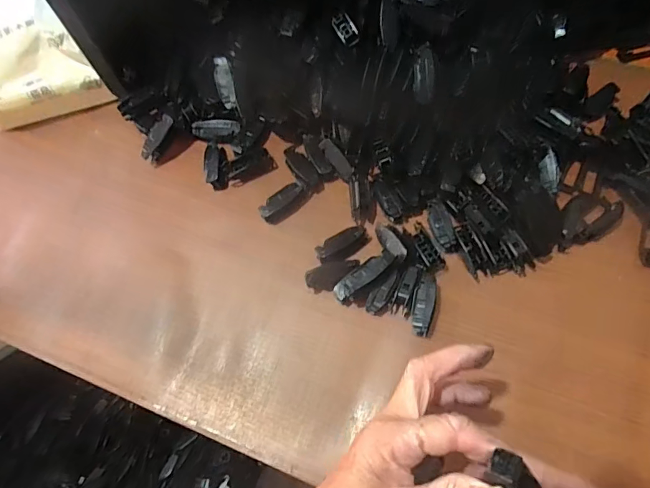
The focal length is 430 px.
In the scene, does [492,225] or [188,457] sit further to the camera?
[188,457]

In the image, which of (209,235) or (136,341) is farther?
(209,235)

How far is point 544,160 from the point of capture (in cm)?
39.2

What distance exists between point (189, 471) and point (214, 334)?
50.1 cm

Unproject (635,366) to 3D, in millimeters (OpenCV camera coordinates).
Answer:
(253, 100, 341)

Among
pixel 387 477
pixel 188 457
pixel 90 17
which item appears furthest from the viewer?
pixel 188 457

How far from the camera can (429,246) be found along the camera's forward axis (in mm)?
376

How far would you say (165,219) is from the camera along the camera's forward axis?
41.9cm

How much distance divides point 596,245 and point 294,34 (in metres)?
0.333

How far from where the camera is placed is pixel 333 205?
415mm

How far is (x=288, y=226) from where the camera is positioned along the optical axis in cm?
40.7

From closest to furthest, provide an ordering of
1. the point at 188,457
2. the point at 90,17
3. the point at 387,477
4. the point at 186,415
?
the point at 387,477 → the point at 186,415 → the point at 90,17 → the point at 188,457

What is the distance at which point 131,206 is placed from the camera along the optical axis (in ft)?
1.410

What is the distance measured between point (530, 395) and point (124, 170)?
0.434m

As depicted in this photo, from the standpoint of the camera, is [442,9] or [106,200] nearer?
[442,9]

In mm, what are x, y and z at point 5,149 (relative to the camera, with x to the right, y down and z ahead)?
(-342, -101, 477)

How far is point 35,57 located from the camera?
44.5 cm

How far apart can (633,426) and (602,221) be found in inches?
6.67

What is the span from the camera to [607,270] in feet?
1.225

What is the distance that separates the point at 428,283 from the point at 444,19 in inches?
9.55

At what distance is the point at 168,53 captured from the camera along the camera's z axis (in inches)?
16.98

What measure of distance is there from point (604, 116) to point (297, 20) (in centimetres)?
31.8

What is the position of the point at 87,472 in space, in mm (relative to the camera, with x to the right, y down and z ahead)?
(-390, 375, 727)
